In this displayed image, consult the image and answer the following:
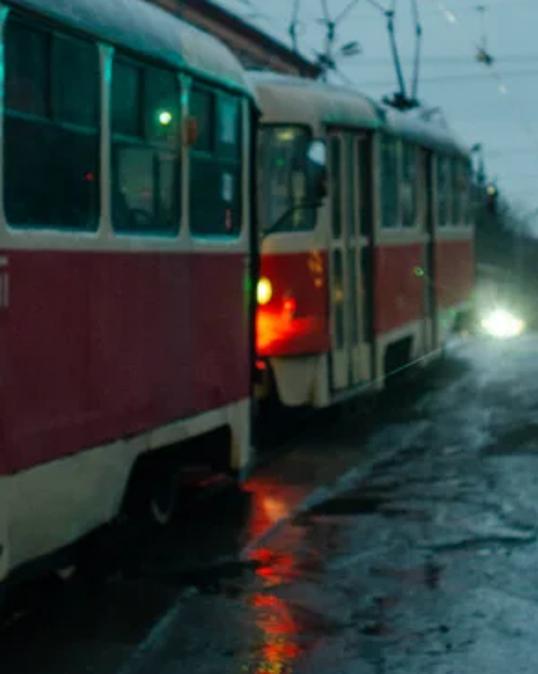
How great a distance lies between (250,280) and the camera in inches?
421

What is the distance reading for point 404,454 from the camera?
13594 millimetres

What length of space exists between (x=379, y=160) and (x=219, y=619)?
9.42 metres

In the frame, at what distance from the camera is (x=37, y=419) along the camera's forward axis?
22.7 ft

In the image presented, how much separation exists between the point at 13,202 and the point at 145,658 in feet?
6.36

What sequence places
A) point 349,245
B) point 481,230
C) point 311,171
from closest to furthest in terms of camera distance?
1. point 311,171
2. point 349,245
3. point 481,230

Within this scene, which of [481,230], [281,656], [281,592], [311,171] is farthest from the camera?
[481,230]

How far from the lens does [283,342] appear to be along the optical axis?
14.4 metres

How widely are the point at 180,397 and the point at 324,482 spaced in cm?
340

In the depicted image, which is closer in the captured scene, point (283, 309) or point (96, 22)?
point (96, 22)

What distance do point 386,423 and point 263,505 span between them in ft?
15.5

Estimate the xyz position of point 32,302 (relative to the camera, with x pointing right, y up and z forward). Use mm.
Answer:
(-931, 138, 6839)

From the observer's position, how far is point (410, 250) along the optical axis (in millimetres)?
18271

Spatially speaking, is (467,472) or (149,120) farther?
(467,472)

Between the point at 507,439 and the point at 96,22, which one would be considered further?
the point at 507,439

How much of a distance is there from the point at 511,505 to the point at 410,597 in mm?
2821

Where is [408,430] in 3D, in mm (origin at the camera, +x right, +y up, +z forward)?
(1220, -818, 15142)

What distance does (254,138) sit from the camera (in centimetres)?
1082

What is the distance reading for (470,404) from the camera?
1692cm

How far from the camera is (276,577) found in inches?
348

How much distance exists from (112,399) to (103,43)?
161 centimetres

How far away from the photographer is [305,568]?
905 centimetres

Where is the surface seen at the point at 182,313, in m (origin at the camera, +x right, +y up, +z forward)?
(-0.45, 0.13, 9.07)
